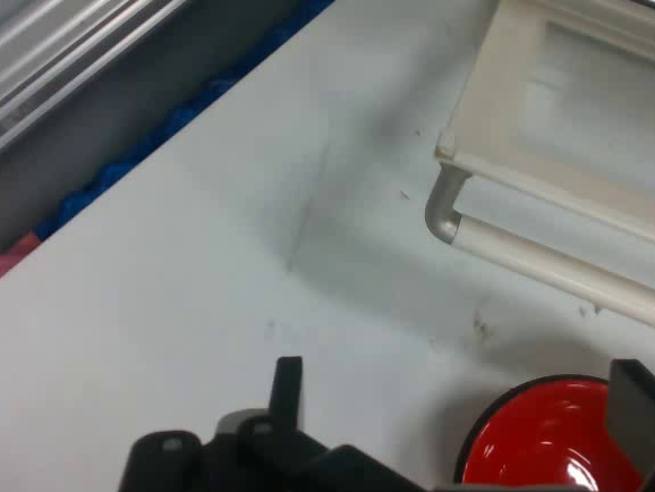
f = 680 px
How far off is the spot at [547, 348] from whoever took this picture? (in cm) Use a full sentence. The range from the camera to the spot at [547, 348] is 49.5 centimeters.
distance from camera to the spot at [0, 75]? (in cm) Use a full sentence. From the viewpoint of this photo, the spot at [0, 75] is 47.1 centimeters away.
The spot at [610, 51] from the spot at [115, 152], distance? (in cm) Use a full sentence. The vector from the spot at [610, 51] to the spot at [115, 152] has a length of 43.0 centimeters.
